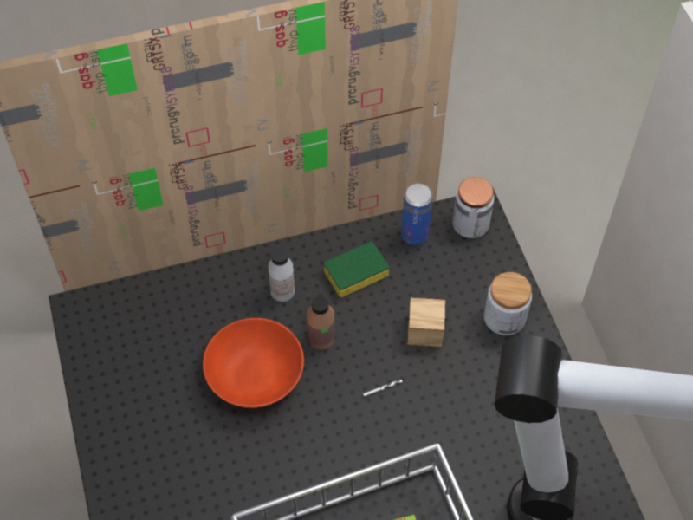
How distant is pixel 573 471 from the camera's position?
5.961 feet

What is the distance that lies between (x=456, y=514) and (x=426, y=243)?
1.800 feet

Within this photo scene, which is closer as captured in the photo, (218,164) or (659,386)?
(659,386)

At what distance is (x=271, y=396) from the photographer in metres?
2.03

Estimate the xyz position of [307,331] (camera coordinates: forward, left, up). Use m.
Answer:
(2.075, 0.069, -0.128)

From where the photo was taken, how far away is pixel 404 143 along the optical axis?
258.7 centimetres

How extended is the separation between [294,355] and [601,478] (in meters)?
0.57

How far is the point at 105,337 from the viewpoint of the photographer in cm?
211.0

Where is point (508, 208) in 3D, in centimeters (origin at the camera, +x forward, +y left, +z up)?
(302.8, -42.3, 13.5)

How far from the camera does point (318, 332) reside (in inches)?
80.48

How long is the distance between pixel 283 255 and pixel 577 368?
0.67 m

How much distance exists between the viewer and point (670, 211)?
88.71 inches

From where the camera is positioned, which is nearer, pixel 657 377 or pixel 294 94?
pixel 657 377

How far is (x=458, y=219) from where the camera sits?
219.7 centimetres

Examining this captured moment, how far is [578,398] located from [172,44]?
1036mm

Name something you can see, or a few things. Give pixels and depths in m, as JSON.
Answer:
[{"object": "block", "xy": [426, 321], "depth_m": 2.057}]

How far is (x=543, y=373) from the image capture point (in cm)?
152.5

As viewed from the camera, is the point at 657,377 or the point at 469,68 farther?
the point at 469,68
